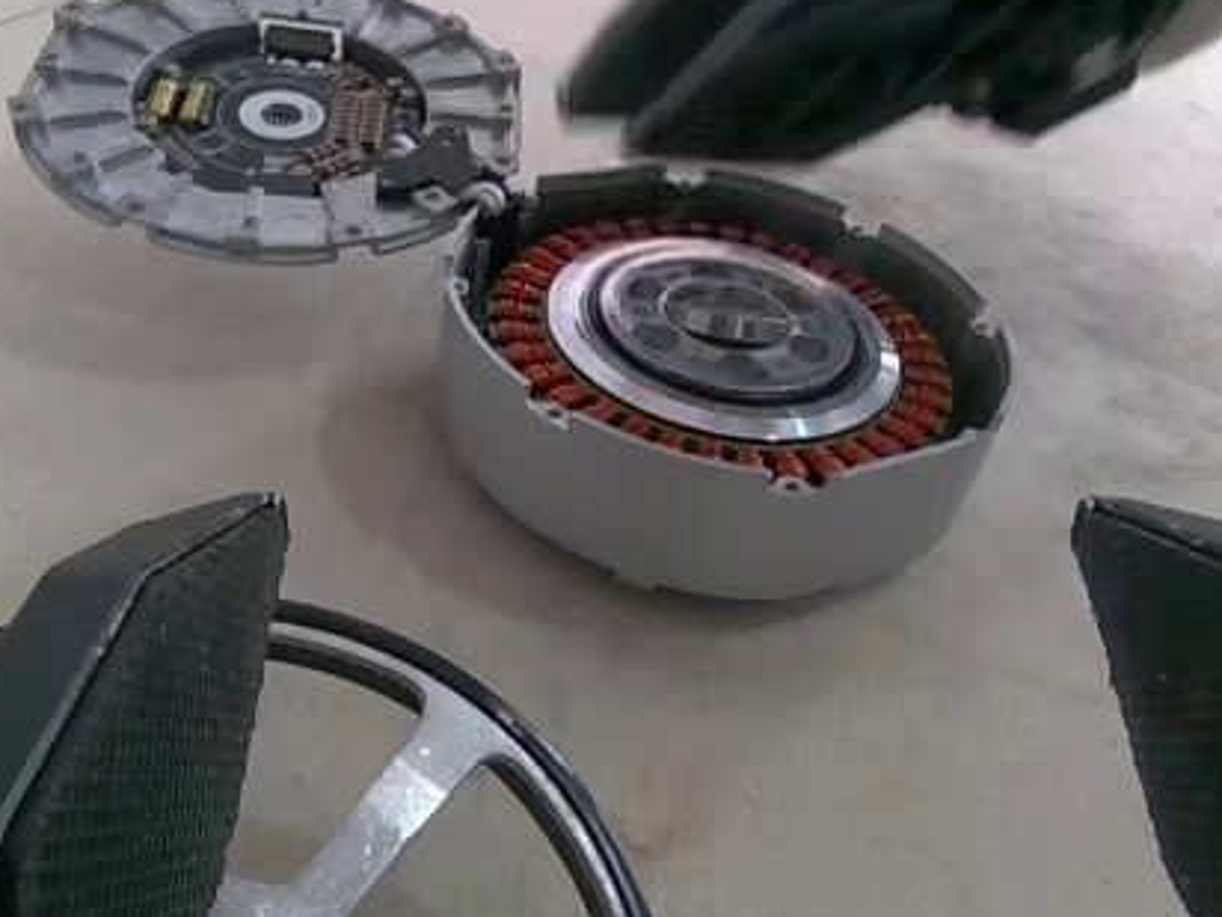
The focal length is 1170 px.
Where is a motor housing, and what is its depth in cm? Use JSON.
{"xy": [662, 482], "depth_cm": 15.1}
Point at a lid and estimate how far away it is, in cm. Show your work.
Location: (99, 105)
Edge pixels: (21, 86), (519, 141)
Apparent span = sqrt((519 - 21)**2 + (141 - 86)**2) = 501 px
Real span ~ 8.3 cm
Depth = focal length * real span / apparent span = 1170 * 8.3 / 501 = 19.4 cm
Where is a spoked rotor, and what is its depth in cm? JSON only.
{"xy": [378, 832], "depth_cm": 10.1}
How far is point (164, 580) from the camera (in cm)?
7.6
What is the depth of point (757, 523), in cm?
15.3
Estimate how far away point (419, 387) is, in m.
0.195
